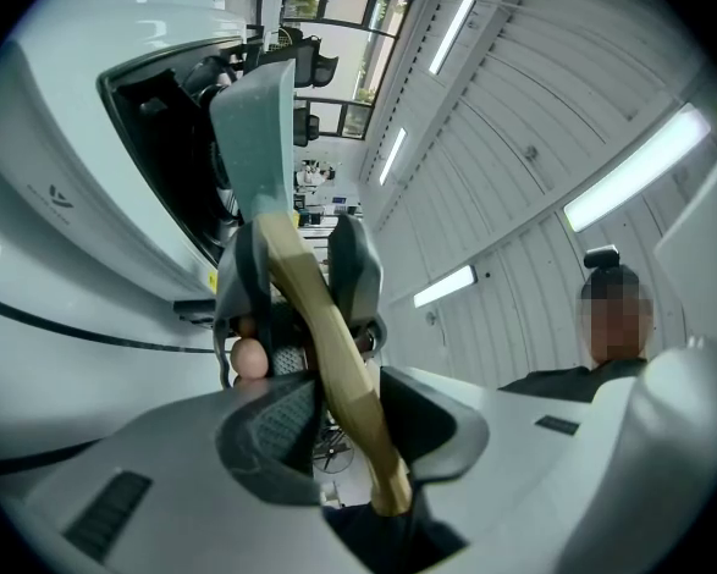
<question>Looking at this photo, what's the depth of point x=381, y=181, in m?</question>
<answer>It's roughly 3.315 meters from the lens.</answer>
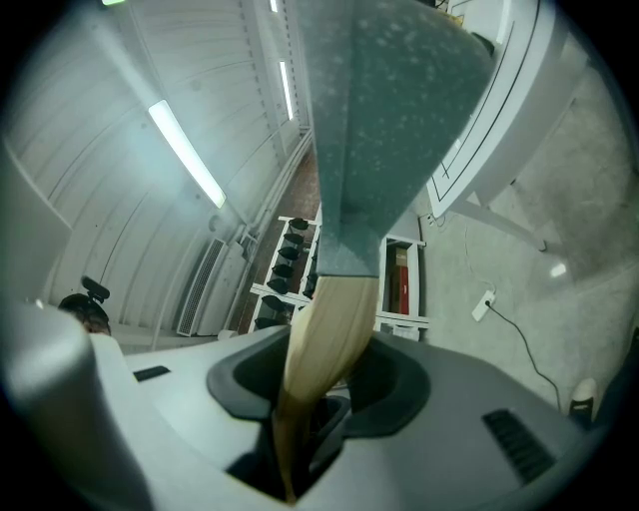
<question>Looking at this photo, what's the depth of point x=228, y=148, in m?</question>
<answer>It's roughly 1.664 meters from the lens.</answer>
